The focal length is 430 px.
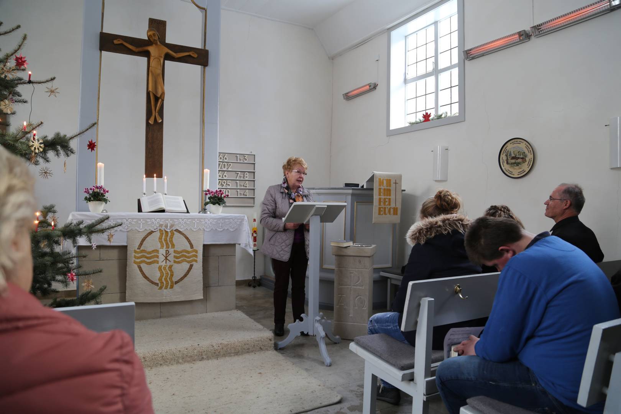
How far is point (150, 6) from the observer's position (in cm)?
625

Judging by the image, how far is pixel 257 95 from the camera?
23.4ft

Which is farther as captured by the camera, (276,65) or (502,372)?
(276,65)

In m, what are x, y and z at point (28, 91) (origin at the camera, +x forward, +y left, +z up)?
(5.49, 3.59, 1.48)

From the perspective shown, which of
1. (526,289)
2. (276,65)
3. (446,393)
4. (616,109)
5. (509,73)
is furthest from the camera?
(276,65)

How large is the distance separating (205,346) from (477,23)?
4549 millimetres

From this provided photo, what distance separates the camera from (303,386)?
297 centimetres

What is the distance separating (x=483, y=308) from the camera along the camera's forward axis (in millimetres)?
2213

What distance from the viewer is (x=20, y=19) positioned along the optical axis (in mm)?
5469

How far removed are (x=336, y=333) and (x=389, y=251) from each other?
203 cm

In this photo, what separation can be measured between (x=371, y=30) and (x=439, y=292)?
5.62m

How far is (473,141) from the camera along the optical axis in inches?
200

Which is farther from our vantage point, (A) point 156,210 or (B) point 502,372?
(A) point 156,210

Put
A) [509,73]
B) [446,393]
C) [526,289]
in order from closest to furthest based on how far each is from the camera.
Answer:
[526,289], [446,393], [509,73]

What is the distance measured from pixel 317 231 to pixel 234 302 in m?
1.51

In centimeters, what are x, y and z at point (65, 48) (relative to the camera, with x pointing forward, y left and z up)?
(569, 323, 209)

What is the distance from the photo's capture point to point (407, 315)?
1.89 m

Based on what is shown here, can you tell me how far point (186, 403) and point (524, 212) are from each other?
12.1ft

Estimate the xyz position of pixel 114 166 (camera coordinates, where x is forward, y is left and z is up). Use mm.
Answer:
(5984, 2719, 566)

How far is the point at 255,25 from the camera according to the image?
7.12 m

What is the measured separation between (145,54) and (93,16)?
57cm

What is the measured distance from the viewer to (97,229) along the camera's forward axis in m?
2.67
